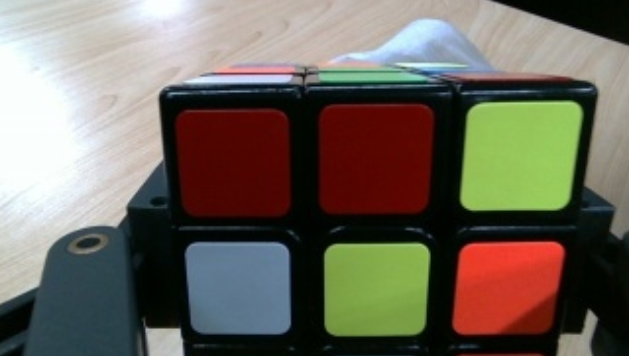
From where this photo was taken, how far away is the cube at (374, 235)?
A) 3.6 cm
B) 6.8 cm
B)
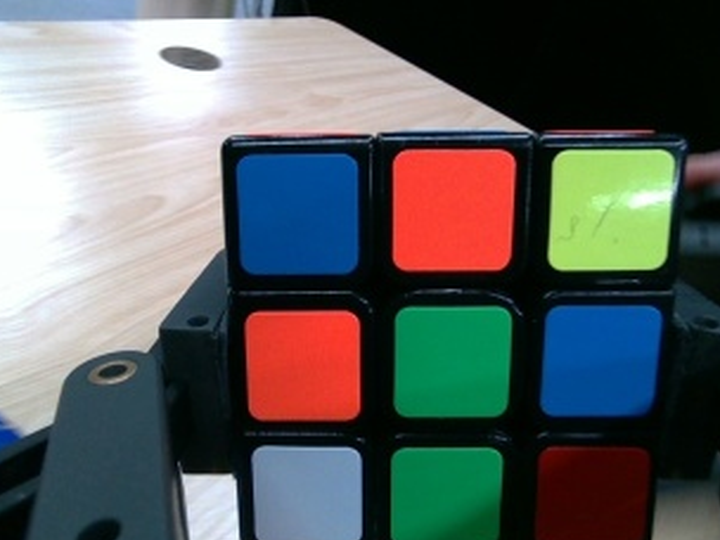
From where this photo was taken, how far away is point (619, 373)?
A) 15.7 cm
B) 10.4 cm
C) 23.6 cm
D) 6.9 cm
D)
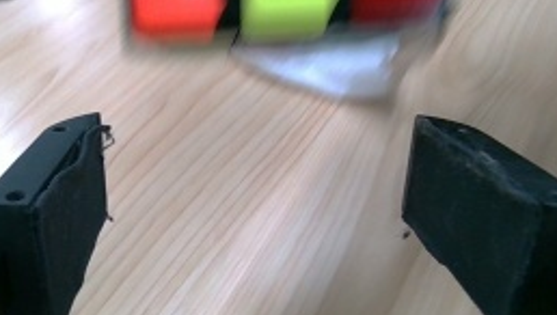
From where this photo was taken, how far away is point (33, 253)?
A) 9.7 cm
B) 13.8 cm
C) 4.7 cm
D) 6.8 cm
D)
